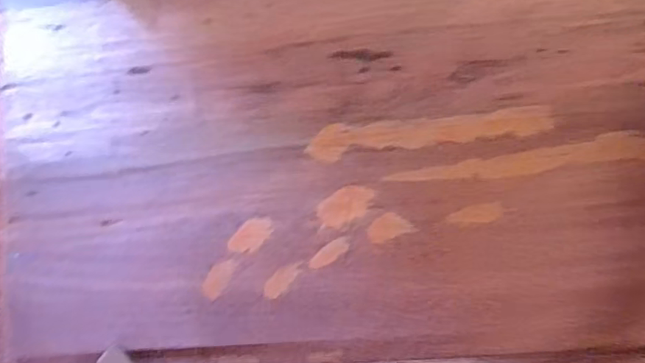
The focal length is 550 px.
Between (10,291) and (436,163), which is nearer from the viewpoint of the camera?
(436,163)

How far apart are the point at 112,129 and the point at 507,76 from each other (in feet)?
1.629

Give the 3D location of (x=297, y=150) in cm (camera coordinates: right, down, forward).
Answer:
(-2.8, -3.5, 67.8)

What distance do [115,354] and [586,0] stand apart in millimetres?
699

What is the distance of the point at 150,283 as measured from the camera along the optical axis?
2.303 feet

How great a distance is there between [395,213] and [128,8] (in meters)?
0.434

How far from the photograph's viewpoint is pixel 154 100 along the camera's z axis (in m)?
0.738

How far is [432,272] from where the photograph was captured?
2.067ft

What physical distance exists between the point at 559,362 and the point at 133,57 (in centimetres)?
64.1

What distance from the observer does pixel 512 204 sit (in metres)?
0.616

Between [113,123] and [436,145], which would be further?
[113,123]

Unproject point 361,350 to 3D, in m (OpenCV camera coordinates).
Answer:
(0.048, 0.200, 0.632)

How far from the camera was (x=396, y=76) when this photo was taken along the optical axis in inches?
26.92

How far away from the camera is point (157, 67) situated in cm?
74.0

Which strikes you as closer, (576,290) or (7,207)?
(576,290)

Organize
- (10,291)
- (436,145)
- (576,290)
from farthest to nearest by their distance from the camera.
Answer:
1. (10,291)
2. (436,145)
3. (576,290)

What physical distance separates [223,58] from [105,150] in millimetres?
188

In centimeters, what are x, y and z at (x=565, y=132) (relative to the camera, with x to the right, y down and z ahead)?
(28.3, -5.6, 62.5)

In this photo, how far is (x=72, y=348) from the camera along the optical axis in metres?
0.708

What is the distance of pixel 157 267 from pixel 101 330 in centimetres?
10.1

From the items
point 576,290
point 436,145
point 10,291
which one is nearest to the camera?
point 576,290

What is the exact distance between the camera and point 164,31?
0.737 metres

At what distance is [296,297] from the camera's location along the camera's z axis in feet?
2.158
